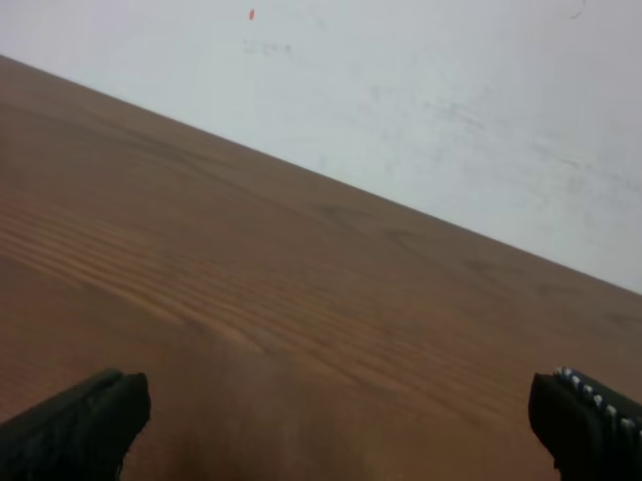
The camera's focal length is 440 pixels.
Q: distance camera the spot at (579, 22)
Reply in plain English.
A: Seen from the camera, the spot at (579, 22) lies at a depth of 479 mm.
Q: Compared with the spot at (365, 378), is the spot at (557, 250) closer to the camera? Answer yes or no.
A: No
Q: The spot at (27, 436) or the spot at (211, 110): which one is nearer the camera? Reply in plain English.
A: Between the spot at (27, 436) and the spot at (211, 110), the lens is nearest to the spot at (27, 436).
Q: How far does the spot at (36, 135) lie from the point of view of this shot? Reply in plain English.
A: Looking through the camera, the spot at (36, 135) is about 476 mm away.
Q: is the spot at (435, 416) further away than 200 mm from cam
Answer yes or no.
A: Yes
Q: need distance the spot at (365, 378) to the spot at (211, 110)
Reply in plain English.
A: Between the spot at (365, 378) and the spot at (211, 110), the distance is 438 mm.
